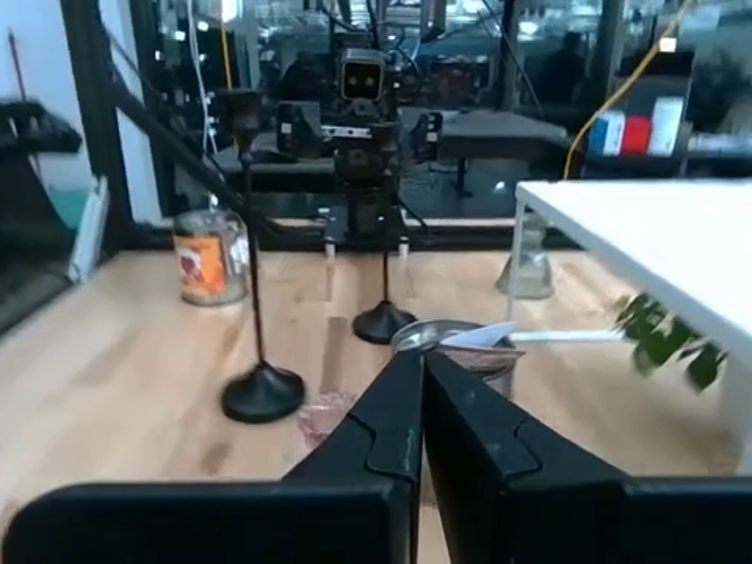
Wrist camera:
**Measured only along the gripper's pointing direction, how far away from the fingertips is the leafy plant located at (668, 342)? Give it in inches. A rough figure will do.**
Approximately 9 inches

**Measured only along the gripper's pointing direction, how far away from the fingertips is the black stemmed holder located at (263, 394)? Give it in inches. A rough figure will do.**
Approximately 10 inches

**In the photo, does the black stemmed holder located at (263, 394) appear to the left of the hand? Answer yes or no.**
Yes

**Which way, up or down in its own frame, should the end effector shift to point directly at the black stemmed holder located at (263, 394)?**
Down

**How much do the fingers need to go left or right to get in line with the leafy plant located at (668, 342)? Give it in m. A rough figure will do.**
Right 0.19 metres

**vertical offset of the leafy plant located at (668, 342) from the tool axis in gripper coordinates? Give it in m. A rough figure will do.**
Down 0.11 metres

